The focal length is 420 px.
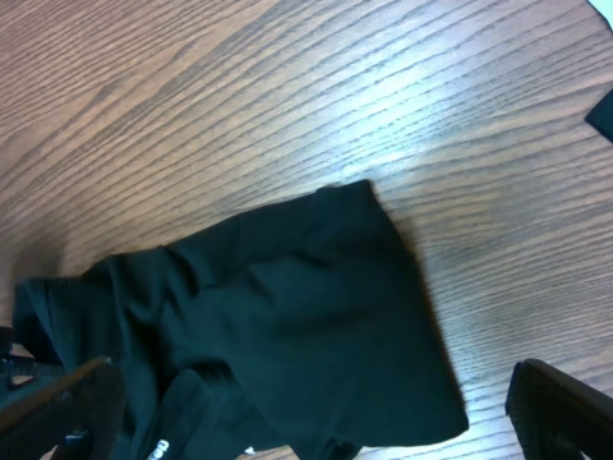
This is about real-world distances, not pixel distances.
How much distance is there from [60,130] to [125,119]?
6.2 cm

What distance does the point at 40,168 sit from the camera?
34.3 cm

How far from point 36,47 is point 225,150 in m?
0.176

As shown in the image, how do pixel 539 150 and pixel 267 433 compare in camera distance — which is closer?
pixel 539 150

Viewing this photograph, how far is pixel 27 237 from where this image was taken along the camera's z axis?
360 millimetres

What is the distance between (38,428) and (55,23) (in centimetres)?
34.3

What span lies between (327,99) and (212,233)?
125 mm

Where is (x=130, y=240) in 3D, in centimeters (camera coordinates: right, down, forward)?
(-14.0, 0.9, 33.2)

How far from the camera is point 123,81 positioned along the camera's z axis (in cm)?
30.9

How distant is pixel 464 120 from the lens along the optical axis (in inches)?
9.93

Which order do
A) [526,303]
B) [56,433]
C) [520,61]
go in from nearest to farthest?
1. [56,433]
2. [520,61]
3. [526,303]

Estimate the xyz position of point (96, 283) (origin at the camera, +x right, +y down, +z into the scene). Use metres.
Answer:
(-0.153, 0.039, 0.304)

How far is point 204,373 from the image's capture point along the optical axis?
0.954ft

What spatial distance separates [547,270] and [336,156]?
0.499ft

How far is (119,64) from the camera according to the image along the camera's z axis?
0.307m

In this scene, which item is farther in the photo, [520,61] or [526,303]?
[526,303]

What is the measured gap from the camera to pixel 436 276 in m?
0.274

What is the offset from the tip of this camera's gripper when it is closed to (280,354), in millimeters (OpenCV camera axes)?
(-18, 43, 163)

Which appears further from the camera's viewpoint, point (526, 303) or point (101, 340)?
point (101, 340)

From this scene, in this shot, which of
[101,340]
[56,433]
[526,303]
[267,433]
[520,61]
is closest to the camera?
[56,433]

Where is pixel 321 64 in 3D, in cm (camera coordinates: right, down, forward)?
(1.0, -10.8, 26.9)

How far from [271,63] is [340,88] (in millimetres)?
50

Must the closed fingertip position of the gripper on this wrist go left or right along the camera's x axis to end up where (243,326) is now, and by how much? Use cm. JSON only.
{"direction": "left", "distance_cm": 4.1}

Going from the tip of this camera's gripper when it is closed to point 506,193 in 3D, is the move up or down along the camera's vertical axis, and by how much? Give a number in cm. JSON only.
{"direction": "up", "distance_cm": 5.7}

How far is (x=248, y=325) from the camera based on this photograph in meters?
0.257

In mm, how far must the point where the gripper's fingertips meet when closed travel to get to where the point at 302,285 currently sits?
151

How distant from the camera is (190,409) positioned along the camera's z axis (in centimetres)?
31.6
